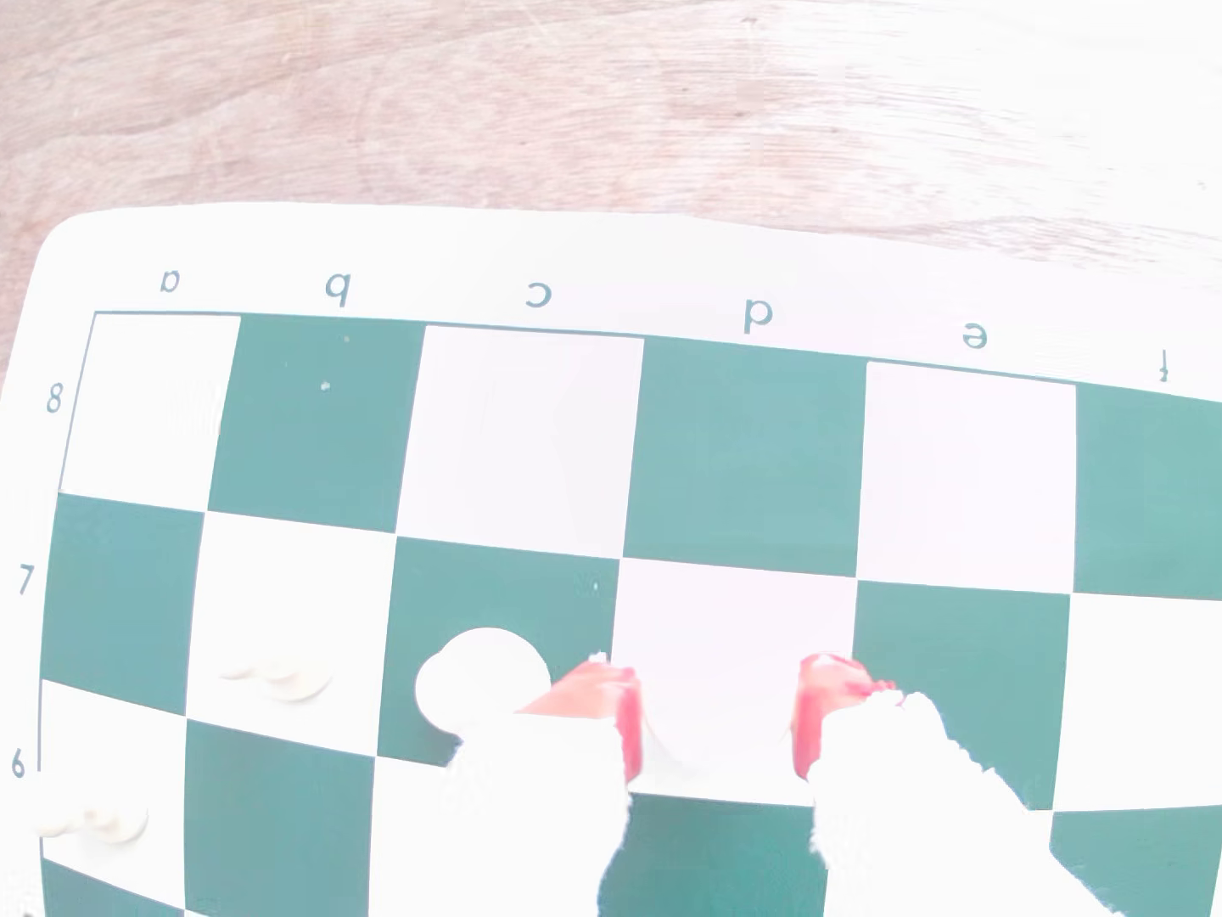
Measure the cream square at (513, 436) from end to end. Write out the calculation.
Actual span ≈ 3.7 cm
Endpoints: (411, 426), (632, 449)
Span in pixels = √((632 - 411)² + (449 - 426)²) = 222 px
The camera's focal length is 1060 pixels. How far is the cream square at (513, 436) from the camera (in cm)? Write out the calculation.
Depth = focal length · actual span / span in pixels = 1060 · 3.7 / 222 = 17.7 cm
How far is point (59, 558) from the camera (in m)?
0.165
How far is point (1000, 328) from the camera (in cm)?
17.5
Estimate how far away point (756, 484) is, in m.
0.169
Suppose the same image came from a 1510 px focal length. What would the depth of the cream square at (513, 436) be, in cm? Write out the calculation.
Depth = focal length · actual span / span in pixels = 1510 · 3.7 / 222 = 25.2 cm
